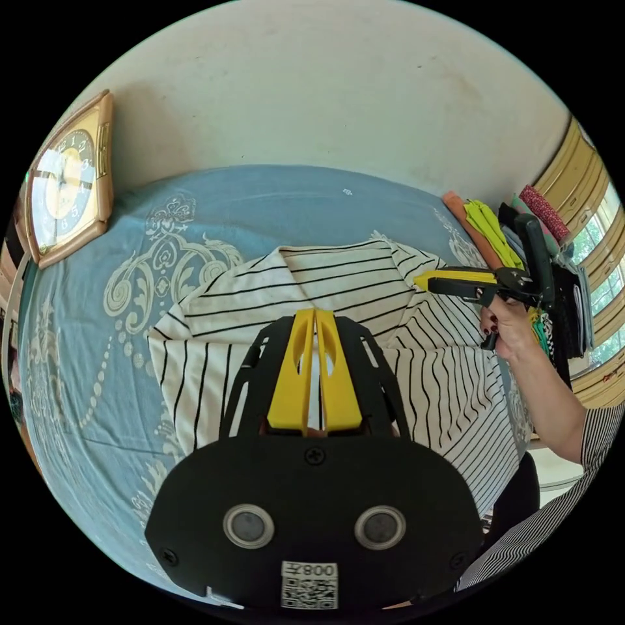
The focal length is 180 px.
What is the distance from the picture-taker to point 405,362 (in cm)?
28.5

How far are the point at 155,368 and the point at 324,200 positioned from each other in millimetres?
530

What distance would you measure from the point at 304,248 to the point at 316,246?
0.102ft

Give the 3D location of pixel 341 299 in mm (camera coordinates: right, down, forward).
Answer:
(49, -33, 326)

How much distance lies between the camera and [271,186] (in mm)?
418

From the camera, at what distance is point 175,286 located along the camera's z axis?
269 millimetres

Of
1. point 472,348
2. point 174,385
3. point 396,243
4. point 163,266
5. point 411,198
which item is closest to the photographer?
point 174,385

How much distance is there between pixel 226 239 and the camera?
32.6 centimetres

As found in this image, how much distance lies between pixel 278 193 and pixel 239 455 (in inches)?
20.56

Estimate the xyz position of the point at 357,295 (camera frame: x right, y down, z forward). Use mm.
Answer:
(83, -41, 341)

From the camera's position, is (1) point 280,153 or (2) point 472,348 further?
(1) point 280,153

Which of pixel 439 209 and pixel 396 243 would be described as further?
pixel 439 209

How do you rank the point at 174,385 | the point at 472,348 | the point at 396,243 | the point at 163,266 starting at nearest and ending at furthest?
the point at 174,385, the point at 163,266, the point at 472,348, the point at 396,243

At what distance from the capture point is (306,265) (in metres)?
0.33

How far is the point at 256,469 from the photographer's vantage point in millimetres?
42

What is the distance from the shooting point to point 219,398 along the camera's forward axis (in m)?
0.21

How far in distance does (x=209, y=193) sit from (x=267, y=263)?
310 millimetres

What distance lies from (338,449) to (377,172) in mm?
896

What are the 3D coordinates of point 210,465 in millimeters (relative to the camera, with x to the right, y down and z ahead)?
(-33, 47, 41)

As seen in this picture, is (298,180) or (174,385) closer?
(174,385)

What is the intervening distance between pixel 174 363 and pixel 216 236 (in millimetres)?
260

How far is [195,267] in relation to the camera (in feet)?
0.95

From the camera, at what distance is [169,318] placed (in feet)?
0.77
